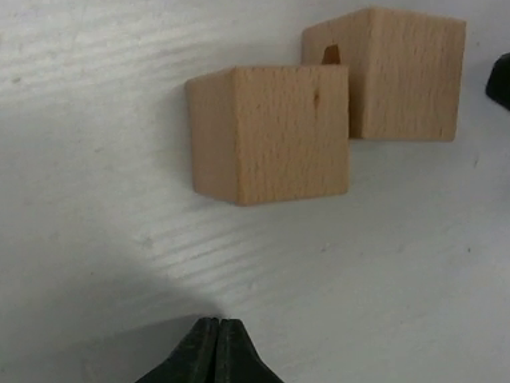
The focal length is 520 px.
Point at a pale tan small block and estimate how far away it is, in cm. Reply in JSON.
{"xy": [402, 55], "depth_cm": 12.4}
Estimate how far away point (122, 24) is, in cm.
12.3
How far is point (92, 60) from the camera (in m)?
0.122
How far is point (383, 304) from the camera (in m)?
0.173
